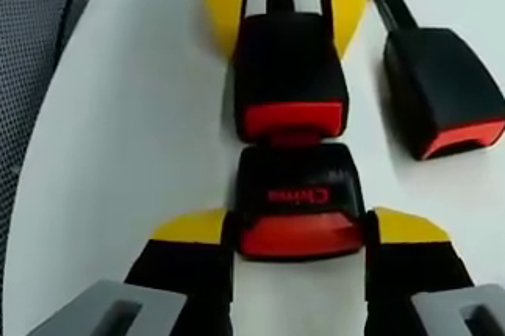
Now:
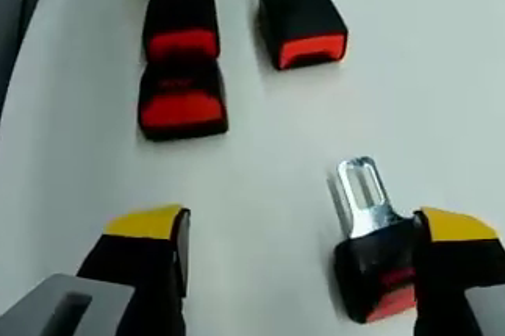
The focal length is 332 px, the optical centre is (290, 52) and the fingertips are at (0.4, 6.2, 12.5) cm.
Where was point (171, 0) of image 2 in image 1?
[273, 47]
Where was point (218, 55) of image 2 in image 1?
[342, 132]
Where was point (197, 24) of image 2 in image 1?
[318, 95]
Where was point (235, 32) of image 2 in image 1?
[355, 95]
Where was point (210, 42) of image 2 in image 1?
[335, 118]
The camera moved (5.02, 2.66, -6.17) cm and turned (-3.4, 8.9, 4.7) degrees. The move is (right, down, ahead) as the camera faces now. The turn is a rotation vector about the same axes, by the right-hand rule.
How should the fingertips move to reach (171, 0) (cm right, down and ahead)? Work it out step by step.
Same point in image 1: (273, 47)
Lens distortion: too large to triangulate
Depth by eye ≈ 21.7 cm
Right of the camera ≈ -8.2 cm
Down from the camera ≈ -3.6 cm
Offset = (right, down, depth) - fingertips = (-8.2, -3.6, 21.7) - (0.4, 6.2, 12.5) = (-8.6, -9.8, 9.2) cm
Between the fingers? no
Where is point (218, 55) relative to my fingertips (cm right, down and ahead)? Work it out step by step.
Same point in image 1: (342, 132)
Lens distortion: small
Without the rotation = (342, 132) rotated by (3.4, -8.9, -4.7) degrees = (295, 108)
Parallax in x = 295 - 218 = 77 px
Pixels from centre = 295 - 290 = 5 px
Depth = (focal length × move right - pixels from centre × move ahead) / parallax = (332 × 5.02 - 5 × (-6.17)) / 77 = (1666.64 - (-30.85)) / 77 = 1697.49 / 77 = 22.0 cm
Right of the camera = (x - centre x) × depth / focal length = (218 - 290) × 22.0 / 332 = -4.8 cm
Down from the camera = (y - centre y) × depth / focal length = (55 - 52) × 22.0 / 332 = 0.2 cm
Offset = (right, down, depth) - fingertips = (-4.8, 0.2, 22.0) - (0.4, 6.2, 12.5) = (-5.2, -6.0, 9.5) cm
Between the fingers? no
